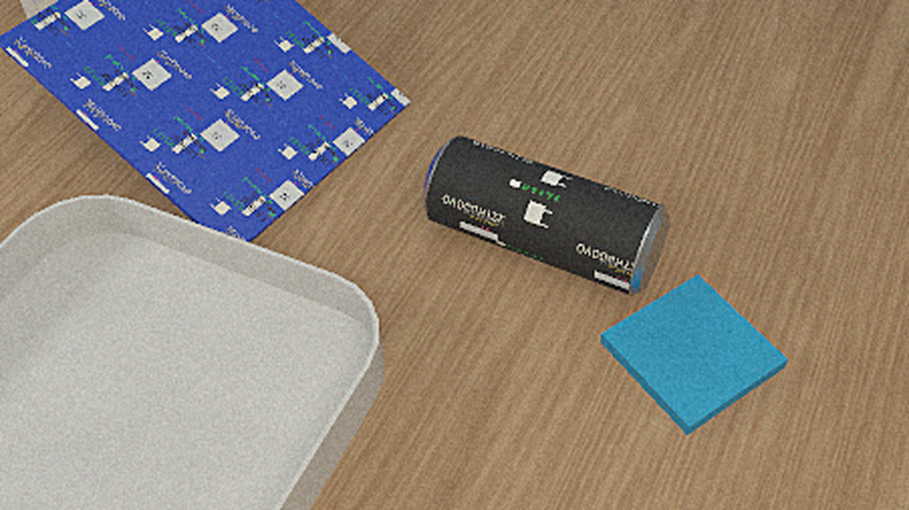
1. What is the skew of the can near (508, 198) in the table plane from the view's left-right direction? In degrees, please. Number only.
28
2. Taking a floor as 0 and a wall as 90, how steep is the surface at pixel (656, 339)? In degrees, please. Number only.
0
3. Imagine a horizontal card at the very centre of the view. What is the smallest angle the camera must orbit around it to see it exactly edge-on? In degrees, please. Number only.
50
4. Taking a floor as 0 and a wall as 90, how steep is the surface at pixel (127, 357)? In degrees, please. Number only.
0
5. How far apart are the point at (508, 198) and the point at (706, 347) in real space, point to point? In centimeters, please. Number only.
13.3
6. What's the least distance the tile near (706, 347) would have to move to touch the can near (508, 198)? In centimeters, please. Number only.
0.8
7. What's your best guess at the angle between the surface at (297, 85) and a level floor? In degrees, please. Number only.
22
